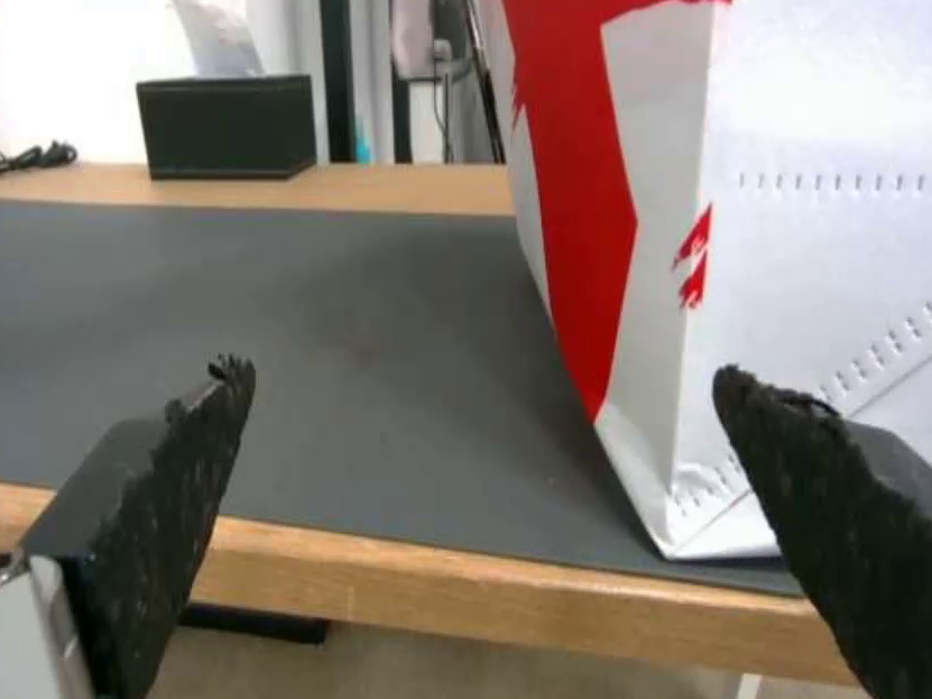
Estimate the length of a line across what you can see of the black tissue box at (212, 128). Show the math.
Real span ≈ 22.4 cm
Edge pixels: (144, 131), (313, 125)
Span in pixels = √((313 - 144)² + (131 - 125)²) = 169 px
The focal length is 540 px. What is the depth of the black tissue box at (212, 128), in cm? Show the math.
Depth = focal length · real span / span in pixels = 540 · 22.4 / 169 = 71.6 cm
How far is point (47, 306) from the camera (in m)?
0.394
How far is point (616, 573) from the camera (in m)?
0.200
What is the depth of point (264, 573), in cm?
21.8
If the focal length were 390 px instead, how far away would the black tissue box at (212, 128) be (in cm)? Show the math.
Depth = focal length · real span / span in pixels = 390 · 22.4 / 169 = 51.7 cm
